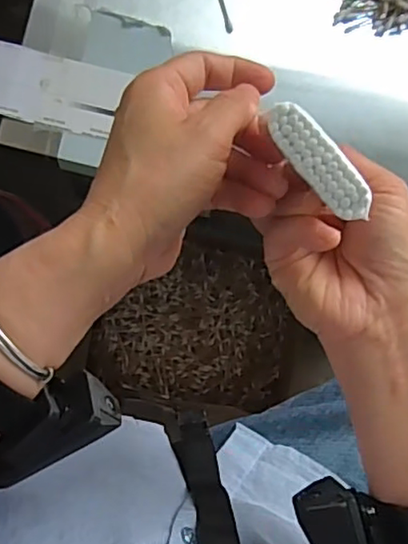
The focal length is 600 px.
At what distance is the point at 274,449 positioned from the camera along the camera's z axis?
46.3 centimetres

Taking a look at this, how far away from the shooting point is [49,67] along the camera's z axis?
517 millimetres

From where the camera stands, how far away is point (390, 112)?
1.817 ft

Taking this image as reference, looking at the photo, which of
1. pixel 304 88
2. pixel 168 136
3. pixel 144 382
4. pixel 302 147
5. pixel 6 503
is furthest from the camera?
pixel 144 382

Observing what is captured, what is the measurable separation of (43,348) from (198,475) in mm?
200

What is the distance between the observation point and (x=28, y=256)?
263 mm

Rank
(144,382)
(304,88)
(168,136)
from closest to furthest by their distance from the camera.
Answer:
1. (168,136)
2. (304,88)
3. (144,382)

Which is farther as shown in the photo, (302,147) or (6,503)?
(6,503)

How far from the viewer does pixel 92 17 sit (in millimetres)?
528

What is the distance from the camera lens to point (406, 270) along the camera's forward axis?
0.973 ft

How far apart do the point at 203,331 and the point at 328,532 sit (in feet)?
1.969

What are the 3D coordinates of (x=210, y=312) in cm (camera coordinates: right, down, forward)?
(0.9, 6.2, 92.1)

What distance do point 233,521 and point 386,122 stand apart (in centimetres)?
37.4

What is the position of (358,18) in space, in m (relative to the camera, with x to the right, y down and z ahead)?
(0.138, -0.227, 0.557)

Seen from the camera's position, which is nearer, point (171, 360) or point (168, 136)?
point (168, 136)

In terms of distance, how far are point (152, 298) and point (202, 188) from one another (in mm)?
648

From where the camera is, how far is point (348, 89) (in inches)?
21.72

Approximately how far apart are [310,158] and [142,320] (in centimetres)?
68.1

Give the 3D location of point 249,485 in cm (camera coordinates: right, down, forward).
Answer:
(3.3, 15.6, 43.6)

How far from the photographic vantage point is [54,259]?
26.0cm

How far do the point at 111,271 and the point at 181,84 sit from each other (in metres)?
0.102

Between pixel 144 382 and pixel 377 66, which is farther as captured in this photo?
pixel 144 382

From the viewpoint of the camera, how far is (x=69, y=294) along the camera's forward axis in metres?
0.262
